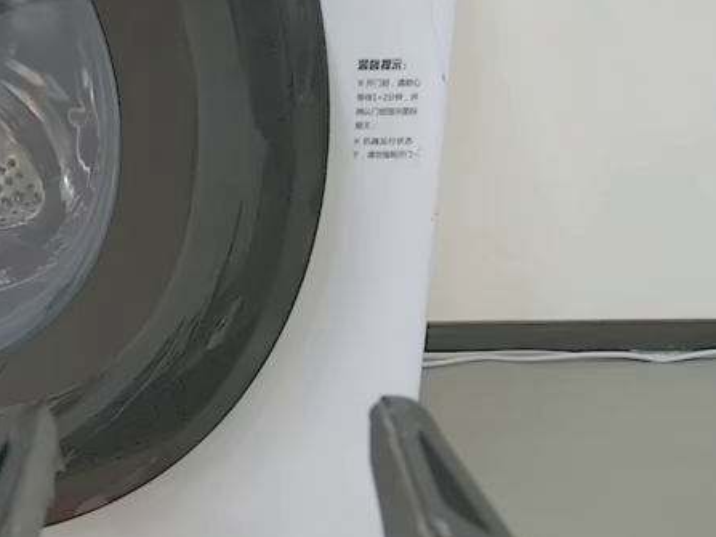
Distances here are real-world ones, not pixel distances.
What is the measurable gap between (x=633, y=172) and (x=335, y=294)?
0.80 meters

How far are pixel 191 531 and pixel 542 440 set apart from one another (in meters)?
0.61

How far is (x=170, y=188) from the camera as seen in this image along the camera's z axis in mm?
379

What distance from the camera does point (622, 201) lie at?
1.16 meters

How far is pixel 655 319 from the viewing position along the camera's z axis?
1.25 m

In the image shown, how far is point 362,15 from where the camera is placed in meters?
0.39

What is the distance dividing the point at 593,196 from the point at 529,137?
13.1 centimetres

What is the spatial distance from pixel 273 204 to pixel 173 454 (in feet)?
0.52

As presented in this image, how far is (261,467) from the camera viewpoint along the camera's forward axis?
49.8cm

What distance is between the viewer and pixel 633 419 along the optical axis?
42.64 inches

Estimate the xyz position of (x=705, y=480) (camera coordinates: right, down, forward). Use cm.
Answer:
(39.3, 24.6, 97.0)

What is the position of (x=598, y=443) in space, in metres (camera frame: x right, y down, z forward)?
(0.291, 0.218, 1.029)

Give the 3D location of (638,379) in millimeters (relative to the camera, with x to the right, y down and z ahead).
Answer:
(383, 158, 1180)

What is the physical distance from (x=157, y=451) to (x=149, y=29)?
0.23 meters

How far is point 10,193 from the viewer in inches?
17.43

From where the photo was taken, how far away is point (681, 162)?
3.770 ft

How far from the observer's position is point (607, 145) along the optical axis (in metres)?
1.12

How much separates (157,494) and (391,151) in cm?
27.0
